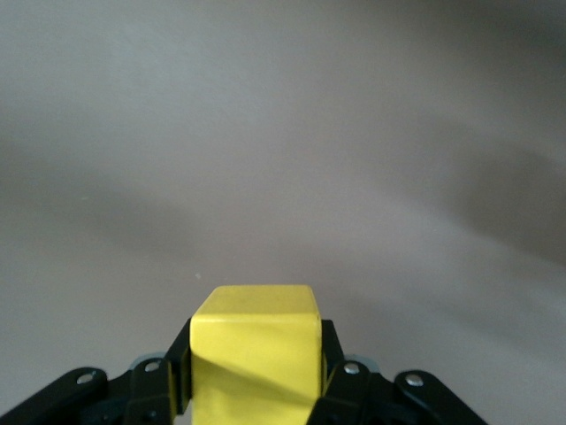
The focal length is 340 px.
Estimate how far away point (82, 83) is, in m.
0.360
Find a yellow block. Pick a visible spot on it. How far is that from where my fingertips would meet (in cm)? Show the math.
Where the fingertips would meet: at (262, 338), depth: about 16.4 cm
Yellow block: at (256, 336), depth: about 13.1 cm
Ahead = object depth - fingertip depth = 13.1 - 16.4 = -3.3 cm
Right of the fingertips: about 0.0 cm
Down from the fingertips: about -1.3 cm
Total distance = sqrt(ahead^2 + right^2 + down^2) = sqrt((-3.3)^2 + 0.0^2 + (-1.3)^2) = 3.5 cm
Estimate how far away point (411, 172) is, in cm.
36.5
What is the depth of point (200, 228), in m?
0.378
